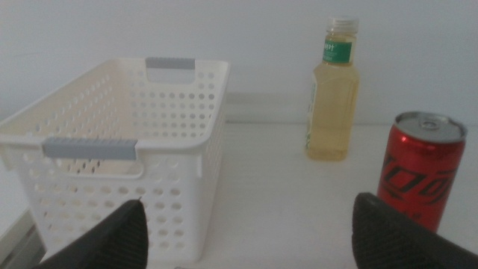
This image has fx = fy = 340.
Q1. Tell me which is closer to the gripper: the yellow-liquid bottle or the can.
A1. The can

